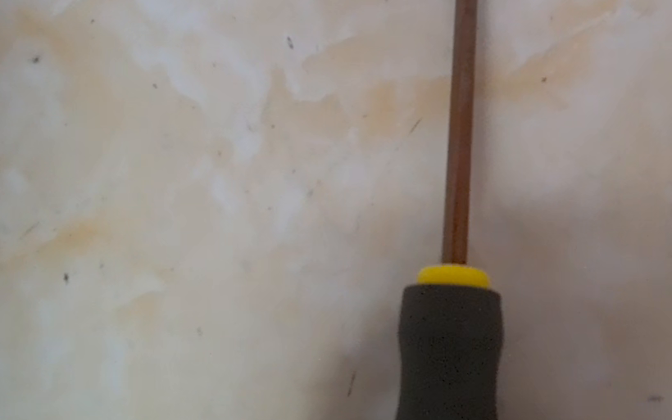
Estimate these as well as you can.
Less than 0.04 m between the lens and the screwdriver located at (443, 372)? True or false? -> False.
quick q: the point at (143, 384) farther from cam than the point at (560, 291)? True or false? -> True.
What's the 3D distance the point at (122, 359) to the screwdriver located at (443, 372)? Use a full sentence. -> The screwdriver located at (443, 372) lies at a distance from the point at (122, 359) of about 0.074 m.
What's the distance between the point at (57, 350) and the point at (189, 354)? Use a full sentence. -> The direct distance between the point at (57, 350) and the point at (189, 354) works out to 0.033 m.
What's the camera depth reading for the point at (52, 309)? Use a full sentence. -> From the lens, the point at (52, 309) is about 0.138 m away.
